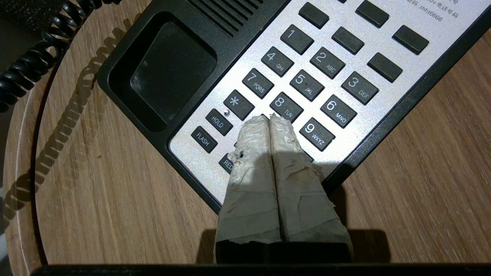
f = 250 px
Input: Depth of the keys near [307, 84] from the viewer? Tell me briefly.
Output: Depth: 12.3 centimetres.
